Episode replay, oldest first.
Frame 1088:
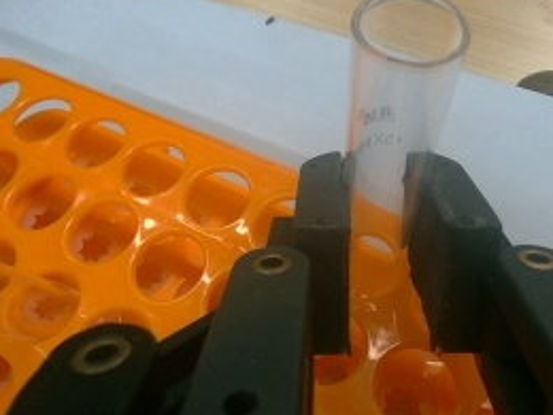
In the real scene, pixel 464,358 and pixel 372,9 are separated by 6.8cm, point to point.
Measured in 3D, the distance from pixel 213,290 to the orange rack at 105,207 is 4.4cm.
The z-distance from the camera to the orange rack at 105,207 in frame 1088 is 13.7cm.
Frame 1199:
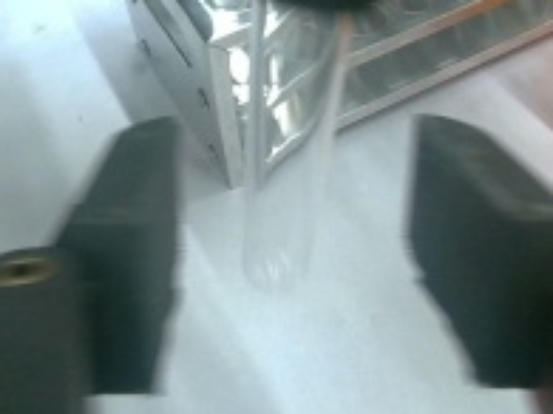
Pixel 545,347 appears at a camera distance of 8.1cm.
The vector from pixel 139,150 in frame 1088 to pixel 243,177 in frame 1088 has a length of 3.4cm.
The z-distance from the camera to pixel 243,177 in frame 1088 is 13.5cm.
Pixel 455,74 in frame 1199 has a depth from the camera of 25.3cm.
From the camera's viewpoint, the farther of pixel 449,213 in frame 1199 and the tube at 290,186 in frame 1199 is the tube at 290,186 in frame 1199.
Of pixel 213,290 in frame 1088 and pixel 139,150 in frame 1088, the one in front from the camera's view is pixel 213,290 in frame 1088.
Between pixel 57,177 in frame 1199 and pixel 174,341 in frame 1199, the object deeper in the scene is pixel 57,177 in frame 1199.
